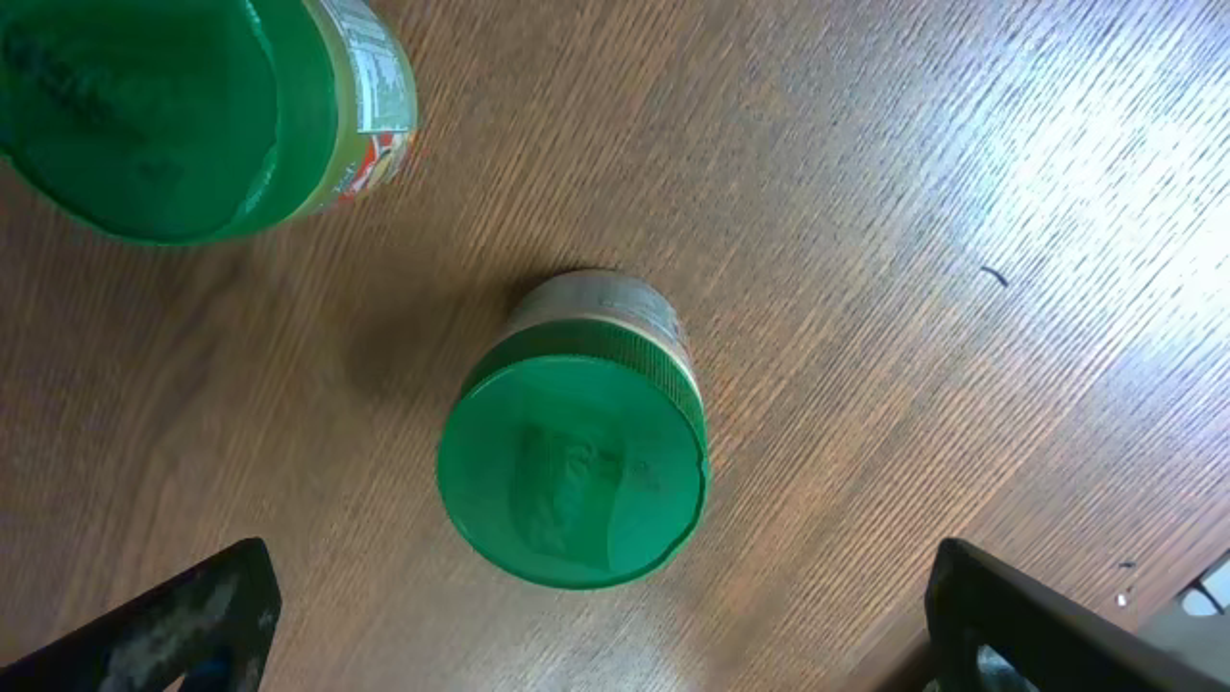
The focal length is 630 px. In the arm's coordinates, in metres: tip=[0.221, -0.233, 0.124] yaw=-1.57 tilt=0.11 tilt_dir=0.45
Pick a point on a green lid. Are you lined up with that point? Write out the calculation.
Green lid: pixel (573, 468)
Going straight down, the gripper lands at: (620, 423)
Error right in the picture ≈ -0.011 m
Error up in the picture ≈ -0.012 m
Picture right, in the arm's axes = (cos(yaw), sin(yaw)) = (cos(-1.57), sin(-1.57)) = (0.001, -1.000)
Picture up, in the arm's axes = (-sin(yaw), cos(yaw)) = (1.000, 0.001)
Move = error right · picture right + error up · picture up = -0.011 · (0.001, -1.000) + (-0.012) · (1.000, 0.001) = (-0.012, 0.011) m
Goal = tip + move = (0.221, -0.233) + (-0.012, 0.011) = (0.209, -0.222) m
Length of the move = √((-0.012)² + 0.011²) = 0.016 m
Lined up (within 0.02 m)? 0.016 < 0.02, so yes
